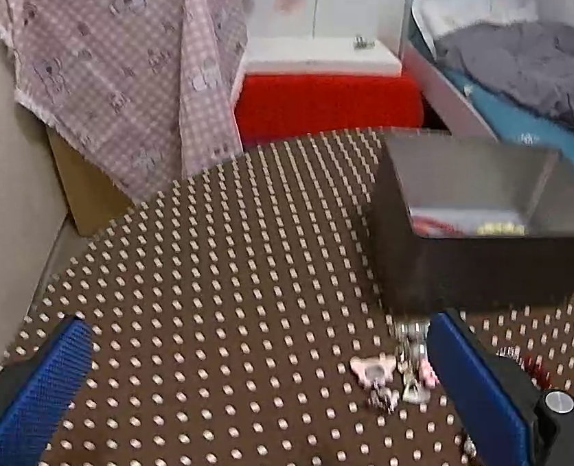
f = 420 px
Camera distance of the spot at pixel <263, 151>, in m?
Depth: 0.358 meters.
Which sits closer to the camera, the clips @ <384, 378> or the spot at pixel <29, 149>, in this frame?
the clips @ <384, 378>
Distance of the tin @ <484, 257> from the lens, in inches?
Depth: 8.1 inches.
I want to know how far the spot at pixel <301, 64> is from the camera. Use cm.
134.9 centimeters.
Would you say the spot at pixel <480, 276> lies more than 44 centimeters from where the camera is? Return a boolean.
False
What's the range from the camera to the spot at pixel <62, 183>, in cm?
It's about 108.8 centimeters away.
